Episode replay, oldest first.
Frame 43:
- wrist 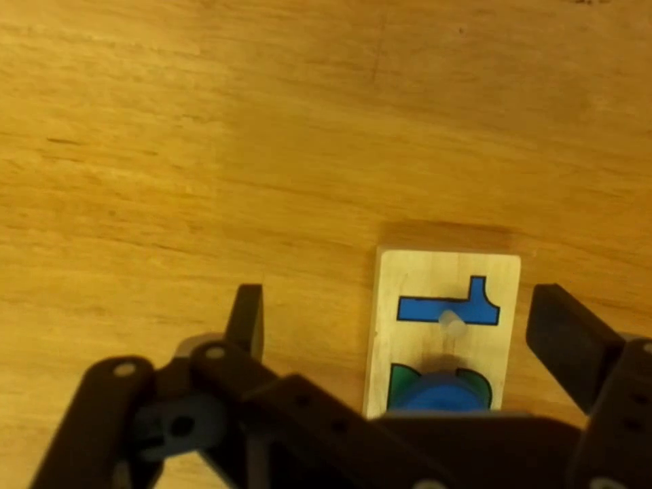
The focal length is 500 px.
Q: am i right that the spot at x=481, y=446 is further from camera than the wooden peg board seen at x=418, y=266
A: no
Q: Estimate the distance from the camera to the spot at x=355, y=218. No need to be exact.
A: 19 centimeters.
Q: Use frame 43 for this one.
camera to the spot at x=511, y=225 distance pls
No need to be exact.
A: Around 19 centimeters.
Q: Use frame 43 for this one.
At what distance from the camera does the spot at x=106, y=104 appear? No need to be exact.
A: Around 18 centimeters.
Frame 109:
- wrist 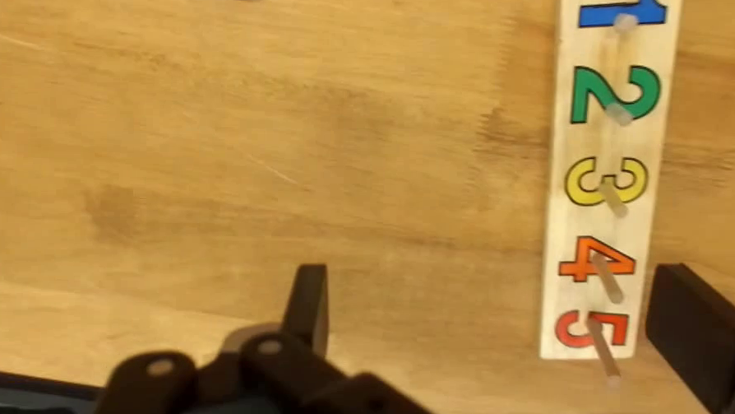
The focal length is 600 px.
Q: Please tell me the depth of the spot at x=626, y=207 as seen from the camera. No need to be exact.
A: The spot at x=626, y=207 sits about 31 centimeters away.
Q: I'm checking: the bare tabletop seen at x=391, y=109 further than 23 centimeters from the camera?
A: yes
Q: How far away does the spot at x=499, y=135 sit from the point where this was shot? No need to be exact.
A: 31 centimeters.
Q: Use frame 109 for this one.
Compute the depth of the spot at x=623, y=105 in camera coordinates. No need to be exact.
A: Looks like 30 centimeters.
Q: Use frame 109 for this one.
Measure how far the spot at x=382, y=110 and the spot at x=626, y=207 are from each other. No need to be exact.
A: 14 centimeters or so.
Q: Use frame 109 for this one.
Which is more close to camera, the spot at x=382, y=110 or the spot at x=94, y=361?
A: The nearer one is the spot at x=382, y=110.
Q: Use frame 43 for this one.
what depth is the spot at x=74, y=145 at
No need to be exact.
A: I'd say 18 centimeters.
